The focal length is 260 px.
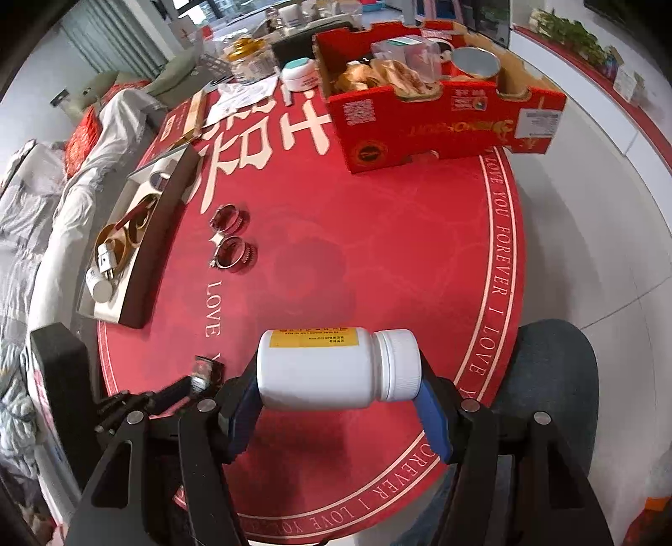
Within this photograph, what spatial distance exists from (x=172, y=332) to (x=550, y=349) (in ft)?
1.150

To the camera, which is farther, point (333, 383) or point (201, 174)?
point (201, 174)

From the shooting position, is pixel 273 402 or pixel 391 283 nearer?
pixel 273 402

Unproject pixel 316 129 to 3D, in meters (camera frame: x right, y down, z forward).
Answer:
(-0.028, -0.200, 0.284)

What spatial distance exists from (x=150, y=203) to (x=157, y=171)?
46mm

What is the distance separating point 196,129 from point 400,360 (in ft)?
1.655

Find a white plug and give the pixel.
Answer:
(107, 258)

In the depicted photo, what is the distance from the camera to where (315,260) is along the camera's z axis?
21.8 cm

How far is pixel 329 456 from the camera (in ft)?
0.530

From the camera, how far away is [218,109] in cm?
38.5

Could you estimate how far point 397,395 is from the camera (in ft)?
0.300

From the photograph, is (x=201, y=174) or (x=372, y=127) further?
(x=201, y=174)

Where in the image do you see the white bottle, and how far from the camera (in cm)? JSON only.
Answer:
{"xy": [336, 368], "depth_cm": 8.8}

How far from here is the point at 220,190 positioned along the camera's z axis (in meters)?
0.287

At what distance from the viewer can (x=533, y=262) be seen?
65.9 centimetres

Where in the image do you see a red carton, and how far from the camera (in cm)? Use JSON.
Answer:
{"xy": [441, 122], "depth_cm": 17.9}

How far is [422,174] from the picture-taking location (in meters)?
0.223

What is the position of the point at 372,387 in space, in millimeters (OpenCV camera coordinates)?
(12, 36, 89)

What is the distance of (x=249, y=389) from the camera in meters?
0.083

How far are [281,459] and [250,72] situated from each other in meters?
0.634

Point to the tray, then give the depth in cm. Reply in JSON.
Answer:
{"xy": [143, 269], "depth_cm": 25.4}
